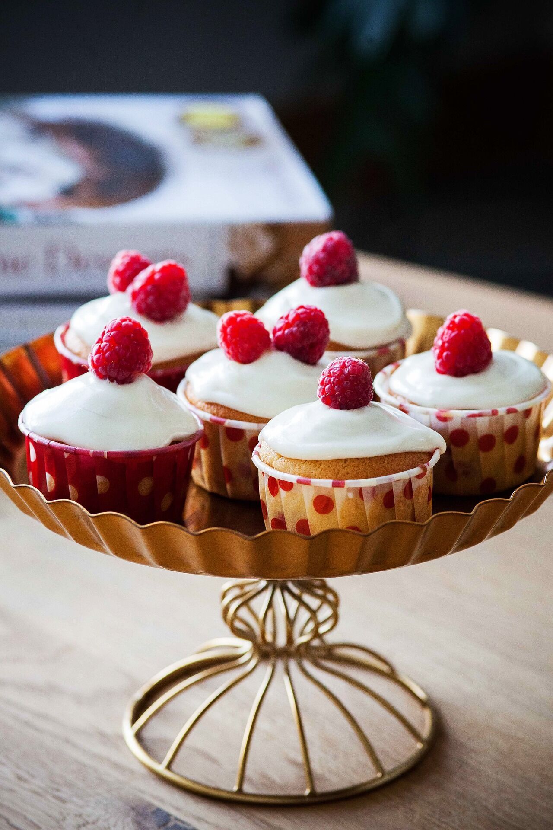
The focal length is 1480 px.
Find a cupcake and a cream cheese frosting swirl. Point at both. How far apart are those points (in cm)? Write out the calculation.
Cupcake: pixel (113, 433), depth ~ 55.0 cm
Cream cheese frosting swirl: pixel (348, 433), depth ~ 53.6 cm
Gap in the image plane ~ 8.6 cm
Depth gap = 55.0 - 53.6 = 1.4 cm
Distance = sqrt(gap in the image plane**2 + depth gap**2) = sqrt(8.6**2 + 1.4**2) = 8.7 cm
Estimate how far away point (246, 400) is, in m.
0.58
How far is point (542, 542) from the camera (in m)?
0.73
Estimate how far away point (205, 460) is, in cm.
60.2
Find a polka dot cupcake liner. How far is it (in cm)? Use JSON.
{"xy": [343, 499], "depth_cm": 53.8}
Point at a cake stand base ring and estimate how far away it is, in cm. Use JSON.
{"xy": [269, 652], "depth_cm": 60.8}
